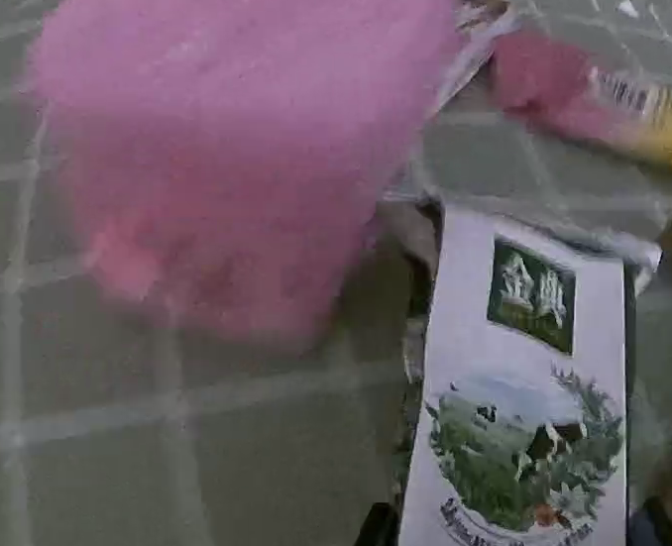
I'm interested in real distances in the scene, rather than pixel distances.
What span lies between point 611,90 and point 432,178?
0.310 ft

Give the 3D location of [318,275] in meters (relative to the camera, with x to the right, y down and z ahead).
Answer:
(-0.004, 0.001, 0.133)

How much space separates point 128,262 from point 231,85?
0.184 ft

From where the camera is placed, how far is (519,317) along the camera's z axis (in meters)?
0.132

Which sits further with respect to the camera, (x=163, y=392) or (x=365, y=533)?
(x=163, y=392)

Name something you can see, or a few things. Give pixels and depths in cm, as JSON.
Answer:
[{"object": "pink lidded container", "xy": [242, 119], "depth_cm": 9.5}]

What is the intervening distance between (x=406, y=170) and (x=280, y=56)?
0.401 feet

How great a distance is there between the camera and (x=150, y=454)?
152mm

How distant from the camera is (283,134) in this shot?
9.6cm

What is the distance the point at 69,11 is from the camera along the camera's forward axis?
10.4cm

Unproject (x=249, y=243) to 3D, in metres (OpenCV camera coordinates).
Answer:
(-0.017, -0.006, 0.119)

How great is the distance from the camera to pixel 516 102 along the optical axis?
9.57 inches

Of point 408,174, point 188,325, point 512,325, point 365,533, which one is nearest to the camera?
point 365,533

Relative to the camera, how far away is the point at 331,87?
10.0cm

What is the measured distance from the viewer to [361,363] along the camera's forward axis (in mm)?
174

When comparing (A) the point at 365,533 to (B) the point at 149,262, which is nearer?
(A) the point at 365,533

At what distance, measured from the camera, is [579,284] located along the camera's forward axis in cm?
14.0

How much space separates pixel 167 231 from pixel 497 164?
0.147m
